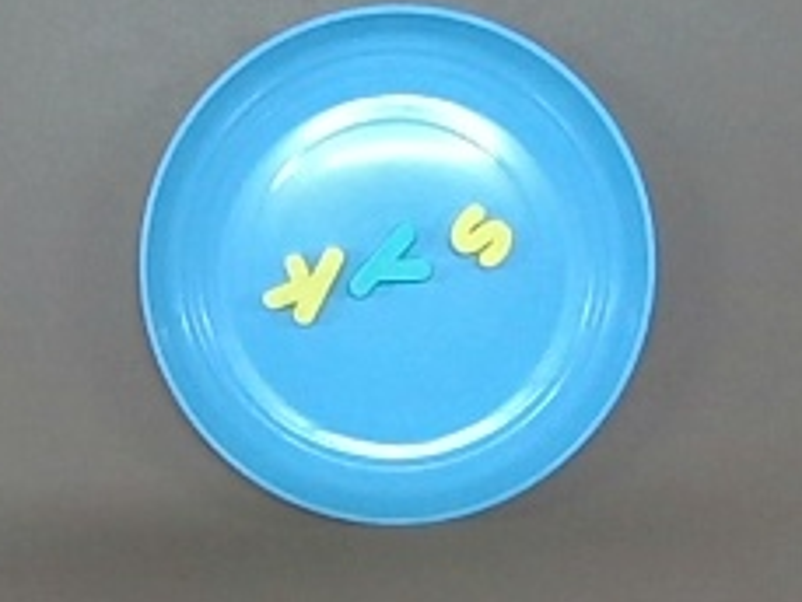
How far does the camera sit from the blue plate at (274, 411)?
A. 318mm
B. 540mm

B

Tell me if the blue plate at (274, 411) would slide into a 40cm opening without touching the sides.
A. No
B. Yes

B

